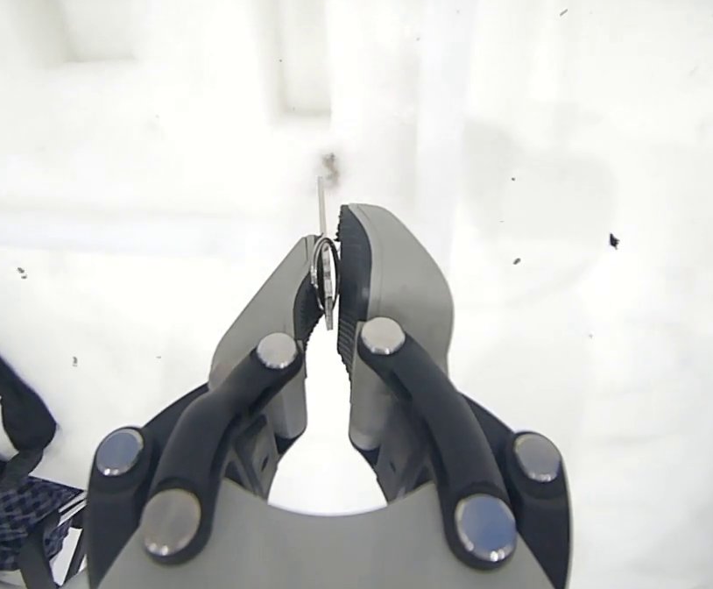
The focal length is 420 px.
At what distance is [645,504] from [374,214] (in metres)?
0.338

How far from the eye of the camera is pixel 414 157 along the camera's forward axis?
5.86 inches

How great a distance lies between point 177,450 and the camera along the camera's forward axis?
7.1 cm

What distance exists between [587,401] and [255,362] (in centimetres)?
24.3

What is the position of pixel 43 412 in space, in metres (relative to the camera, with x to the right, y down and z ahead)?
(-0.270, 0.102, 0.359)

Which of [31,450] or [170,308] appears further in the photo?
[31,450]

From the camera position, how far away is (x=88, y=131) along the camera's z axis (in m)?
0.165

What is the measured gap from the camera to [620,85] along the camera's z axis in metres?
0.153

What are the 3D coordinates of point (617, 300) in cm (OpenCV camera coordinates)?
(13.1, 0.3, 21.5)

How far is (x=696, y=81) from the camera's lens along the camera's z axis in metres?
0.148

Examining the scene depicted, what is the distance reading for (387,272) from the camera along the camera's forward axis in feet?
0.325

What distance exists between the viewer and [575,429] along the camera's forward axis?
28.0 cm

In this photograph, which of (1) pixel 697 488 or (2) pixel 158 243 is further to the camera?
(1) pixel 697 488

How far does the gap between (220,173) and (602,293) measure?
0.193 meters

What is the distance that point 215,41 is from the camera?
137 millimetres

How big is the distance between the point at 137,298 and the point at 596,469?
0.329m

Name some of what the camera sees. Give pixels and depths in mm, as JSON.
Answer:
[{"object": "small metal key", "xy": [322, 213], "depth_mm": 172}]

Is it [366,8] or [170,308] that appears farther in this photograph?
[170,308]
